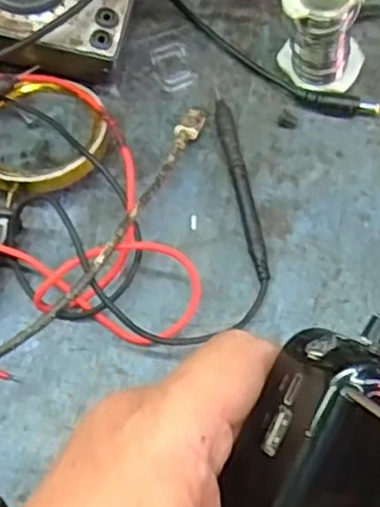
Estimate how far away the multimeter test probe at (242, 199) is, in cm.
36.0
